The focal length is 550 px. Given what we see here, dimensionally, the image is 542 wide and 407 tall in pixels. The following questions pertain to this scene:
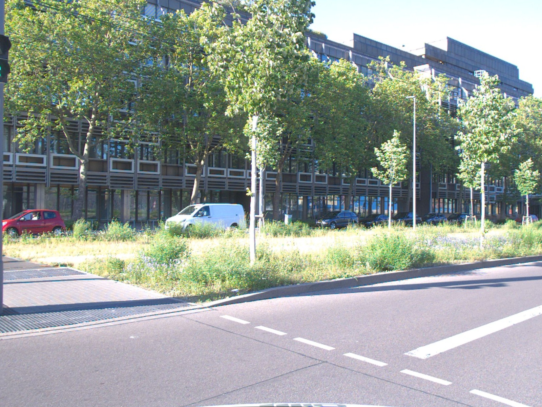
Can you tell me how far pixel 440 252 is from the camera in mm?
15211

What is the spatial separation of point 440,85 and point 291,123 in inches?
1064

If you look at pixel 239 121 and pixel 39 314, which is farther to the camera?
pixel 239 121

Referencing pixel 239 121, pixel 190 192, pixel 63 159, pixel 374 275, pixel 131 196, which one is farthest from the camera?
pixel 190 192

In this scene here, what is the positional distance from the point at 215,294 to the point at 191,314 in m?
1.27

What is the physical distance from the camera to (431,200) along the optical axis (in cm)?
7719

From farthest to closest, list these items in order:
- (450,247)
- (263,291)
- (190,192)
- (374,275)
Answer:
(190,192) > (450,247) > (374,275) > (263,291)

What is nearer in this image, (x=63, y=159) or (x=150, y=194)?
(x=63, y=159)

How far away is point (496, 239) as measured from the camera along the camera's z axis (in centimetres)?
1877

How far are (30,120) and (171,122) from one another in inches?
484

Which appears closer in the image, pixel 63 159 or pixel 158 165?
pixel 63 159

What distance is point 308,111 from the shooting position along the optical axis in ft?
167

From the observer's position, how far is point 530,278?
40.3ft

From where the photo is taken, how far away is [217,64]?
11.3 m

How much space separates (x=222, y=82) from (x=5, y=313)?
6039mm

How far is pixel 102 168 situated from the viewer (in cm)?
4674

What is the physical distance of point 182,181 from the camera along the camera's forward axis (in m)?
51.0

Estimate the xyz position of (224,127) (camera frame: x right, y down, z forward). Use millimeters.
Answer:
(-3358, -5184, 39052)

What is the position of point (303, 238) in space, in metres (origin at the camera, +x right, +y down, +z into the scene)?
(1.32, 1.37, 22.41)

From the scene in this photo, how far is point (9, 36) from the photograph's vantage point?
642 centimetres

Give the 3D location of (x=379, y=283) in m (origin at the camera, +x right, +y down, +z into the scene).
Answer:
(2.13, 1.49, 10.76)

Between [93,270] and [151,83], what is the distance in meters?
34.9

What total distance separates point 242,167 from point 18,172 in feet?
80.5
